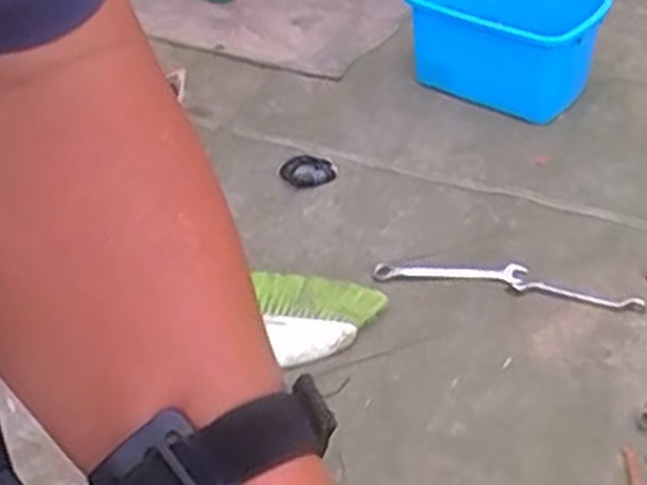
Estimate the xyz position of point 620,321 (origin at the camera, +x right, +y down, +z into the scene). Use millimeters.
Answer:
(461, 124, 1383)

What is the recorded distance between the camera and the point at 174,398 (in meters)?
0.28

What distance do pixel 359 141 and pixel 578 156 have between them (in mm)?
443

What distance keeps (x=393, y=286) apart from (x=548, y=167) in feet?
1.44

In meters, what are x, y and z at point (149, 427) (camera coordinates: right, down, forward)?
(-0.050, 0.054, 0.277)

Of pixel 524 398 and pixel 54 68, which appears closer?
pixel 54 68

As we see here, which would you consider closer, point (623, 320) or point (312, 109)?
point (623, 320)

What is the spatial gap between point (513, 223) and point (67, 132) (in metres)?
1.35

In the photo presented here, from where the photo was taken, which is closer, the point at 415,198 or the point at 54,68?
the point at 54,68

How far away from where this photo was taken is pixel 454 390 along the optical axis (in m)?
1.32

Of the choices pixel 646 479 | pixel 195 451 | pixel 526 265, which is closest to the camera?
pixel 195 451

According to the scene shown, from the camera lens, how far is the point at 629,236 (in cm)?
154.8

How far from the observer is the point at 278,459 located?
0.914 feet

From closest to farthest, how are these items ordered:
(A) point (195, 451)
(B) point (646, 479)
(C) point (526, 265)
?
(A) point (195, 451) → (B) point (646, 479) → (C) point (526, 265)

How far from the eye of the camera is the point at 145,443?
0.28 metres

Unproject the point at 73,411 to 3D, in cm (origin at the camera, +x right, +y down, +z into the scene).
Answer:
(-7.5, 5.1, 28.9)

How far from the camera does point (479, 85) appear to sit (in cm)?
183.7

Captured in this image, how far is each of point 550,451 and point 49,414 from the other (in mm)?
1030

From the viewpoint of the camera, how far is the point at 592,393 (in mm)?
1271

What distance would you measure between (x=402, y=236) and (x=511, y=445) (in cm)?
44.9

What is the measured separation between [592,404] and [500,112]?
2.467 feet

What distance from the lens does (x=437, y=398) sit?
131.1 cm

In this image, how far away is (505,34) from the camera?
1.71m
